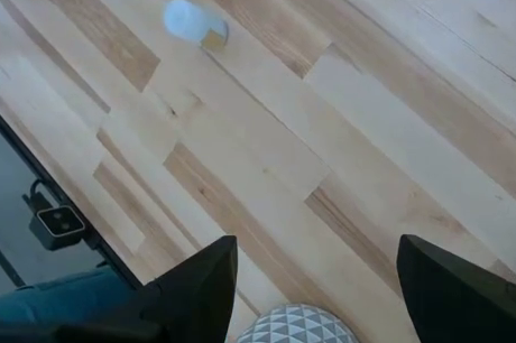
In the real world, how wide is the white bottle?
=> 0.032 meters.
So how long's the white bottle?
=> 0.063 meters.
